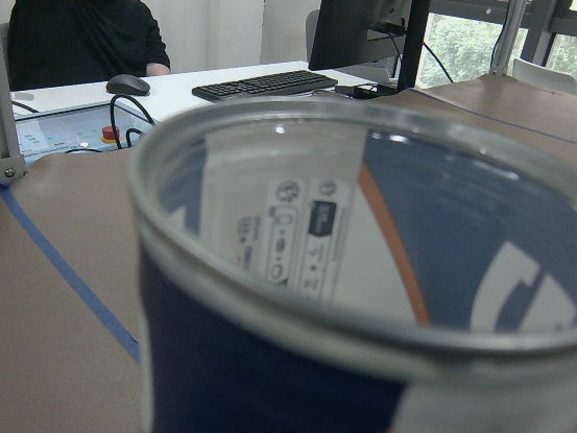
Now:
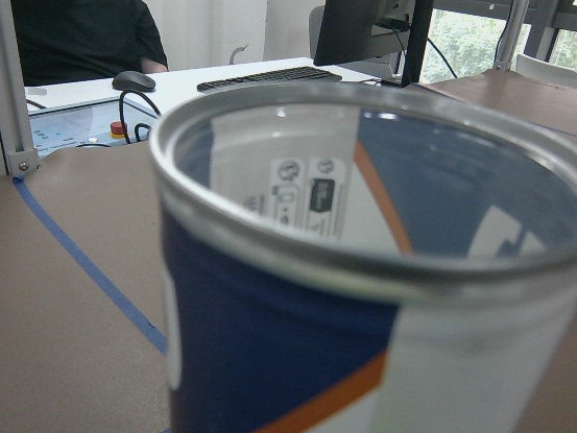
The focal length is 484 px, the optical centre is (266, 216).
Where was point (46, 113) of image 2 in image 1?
[38, 117]
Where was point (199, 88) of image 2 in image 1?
[194, 92]
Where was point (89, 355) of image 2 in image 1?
[67, 371]
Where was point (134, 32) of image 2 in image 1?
[129, 36]
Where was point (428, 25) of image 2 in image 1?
[424, 29]
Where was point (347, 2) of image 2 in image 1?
[343, 6]
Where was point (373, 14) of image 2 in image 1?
[368, 18]
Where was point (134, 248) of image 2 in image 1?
[119, 258]
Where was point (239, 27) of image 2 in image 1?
[236, 30]
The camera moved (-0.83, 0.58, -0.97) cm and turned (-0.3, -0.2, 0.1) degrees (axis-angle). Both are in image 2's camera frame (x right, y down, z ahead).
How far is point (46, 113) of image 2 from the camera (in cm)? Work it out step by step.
In image 1: (38, 117)
Lens distortion: small
Without the rotation = (38, 117) rotated by (0.3, 0.2, -0.1) degrees = (40, 115)
Parallax in x = 40 - 46 = -6 px, too small to triangulate
Depth by eye ≈ 92.6 cm
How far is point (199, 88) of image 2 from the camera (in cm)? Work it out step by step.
In image 1: (194, 92)
Lens distortion: small
Without the rotation = (194, 92) rotated by (0.3, 0.2, -0.1) degrees = (195, 89)
Parallax in x = 195 - 199 = -4 px, too small to triangulate
Depth by eye ≈ 124.5 cm
